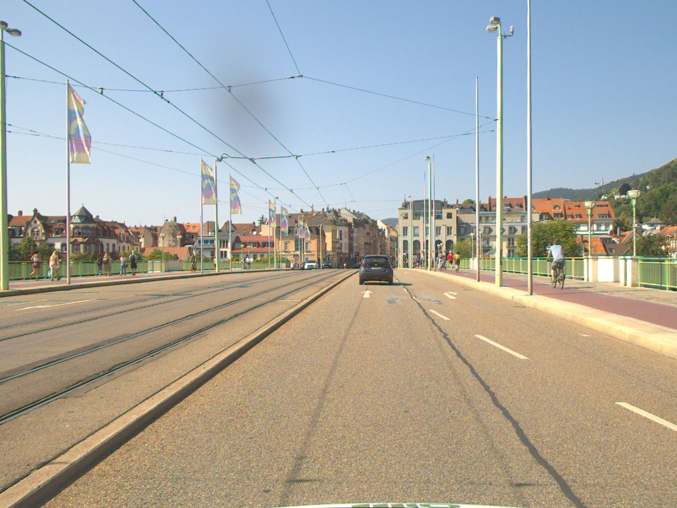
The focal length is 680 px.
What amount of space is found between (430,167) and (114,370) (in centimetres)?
6014

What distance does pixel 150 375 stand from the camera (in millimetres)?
8186

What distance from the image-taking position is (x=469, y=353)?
10.6 meters

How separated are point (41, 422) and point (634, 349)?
9043 millimetres

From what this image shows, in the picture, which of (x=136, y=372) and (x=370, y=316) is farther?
(x=370, y=316)

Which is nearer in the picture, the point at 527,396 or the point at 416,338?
the point at 527,396

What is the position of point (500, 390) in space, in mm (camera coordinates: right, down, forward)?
(1829, 1471, 7652)

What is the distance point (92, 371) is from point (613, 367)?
272 inches

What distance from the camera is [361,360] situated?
988 cm

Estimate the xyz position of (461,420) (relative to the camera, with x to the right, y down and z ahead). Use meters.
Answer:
(1.15, 1.48, 6.35)

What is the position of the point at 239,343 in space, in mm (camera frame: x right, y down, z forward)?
(-1589, 1372, 11057)

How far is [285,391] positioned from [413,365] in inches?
95.1

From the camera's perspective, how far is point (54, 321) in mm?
15470

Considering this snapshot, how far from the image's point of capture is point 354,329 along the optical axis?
13.9 m

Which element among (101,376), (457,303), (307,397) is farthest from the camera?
(457,303)

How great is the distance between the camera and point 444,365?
30.8 feet

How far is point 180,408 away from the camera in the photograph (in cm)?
685

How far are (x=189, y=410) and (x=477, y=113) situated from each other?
30162mm

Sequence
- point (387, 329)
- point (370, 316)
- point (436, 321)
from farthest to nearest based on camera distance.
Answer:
point (370, 316)
point (436, 321)
point (387, 329)

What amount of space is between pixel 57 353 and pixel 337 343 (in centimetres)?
438

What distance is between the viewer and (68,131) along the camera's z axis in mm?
35500

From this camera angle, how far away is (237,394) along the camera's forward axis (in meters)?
7.54

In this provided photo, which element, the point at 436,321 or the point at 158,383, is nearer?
the point at 158,383
